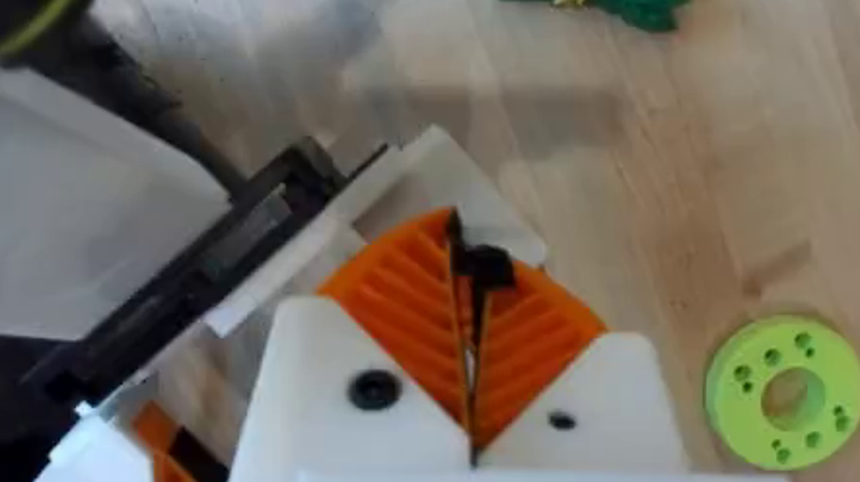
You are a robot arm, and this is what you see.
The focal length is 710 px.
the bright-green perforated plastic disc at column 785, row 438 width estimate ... 8.8cm
